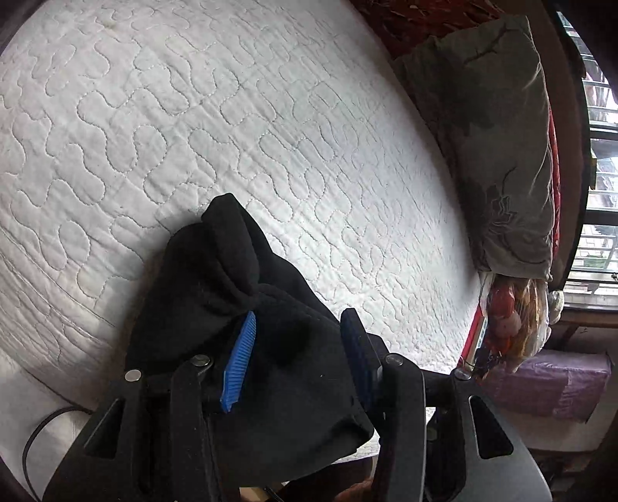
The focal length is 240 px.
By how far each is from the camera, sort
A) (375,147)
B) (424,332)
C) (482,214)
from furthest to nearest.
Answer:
(482,214), (424,332), (375,147)

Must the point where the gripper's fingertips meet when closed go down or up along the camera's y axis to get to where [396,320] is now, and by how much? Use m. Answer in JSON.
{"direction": "down", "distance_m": 0.042}

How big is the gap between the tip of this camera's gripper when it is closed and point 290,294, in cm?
1.2

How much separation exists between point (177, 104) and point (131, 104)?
0.087ft

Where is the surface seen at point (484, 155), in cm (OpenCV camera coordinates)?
(34.3, -17.9, 30.9)

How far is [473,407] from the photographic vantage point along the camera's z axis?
0.047 meters

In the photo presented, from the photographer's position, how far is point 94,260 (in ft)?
0.271

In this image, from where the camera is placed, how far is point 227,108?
0.118 metres

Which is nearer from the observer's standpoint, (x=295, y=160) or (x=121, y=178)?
(x=121, y=178)

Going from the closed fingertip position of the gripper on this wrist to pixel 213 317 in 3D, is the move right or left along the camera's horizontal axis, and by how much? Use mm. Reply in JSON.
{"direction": "left", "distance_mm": 37}

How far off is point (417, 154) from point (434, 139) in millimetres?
122

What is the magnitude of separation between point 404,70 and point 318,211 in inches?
12.50

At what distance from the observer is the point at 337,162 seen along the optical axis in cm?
17.3

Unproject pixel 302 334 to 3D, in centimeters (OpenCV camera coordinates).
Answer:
(0.2, 4.4, 12.2)

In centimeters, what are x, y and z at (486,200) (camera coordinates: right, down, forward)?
(40.4, -11.2, 38.2)

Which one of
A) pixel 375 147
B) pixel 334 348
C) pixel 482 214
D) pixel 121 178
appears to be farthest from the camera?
pixel 482 214

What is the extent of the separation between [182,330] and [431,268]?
12.14 inches

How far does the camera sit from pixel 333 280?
0.577 feet

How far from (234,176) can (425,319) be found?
320mm

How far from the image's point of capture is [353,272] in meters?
0.190

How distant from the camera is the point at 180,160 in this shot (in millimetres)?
105

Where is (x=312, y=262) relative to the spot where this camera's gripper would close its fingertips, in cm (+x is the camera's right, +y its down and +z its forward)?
(1.0, -2.8, 3.2)

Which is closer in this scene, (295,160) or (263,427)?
(263,427)

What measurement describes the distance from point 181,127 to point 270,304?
0.105 meters

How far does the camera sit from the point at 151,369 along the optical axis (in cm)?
7.8

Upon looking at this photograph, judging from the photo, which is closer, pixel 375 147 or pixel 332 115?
pixel 332 115

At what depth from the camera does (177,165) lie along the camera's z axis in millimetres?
104
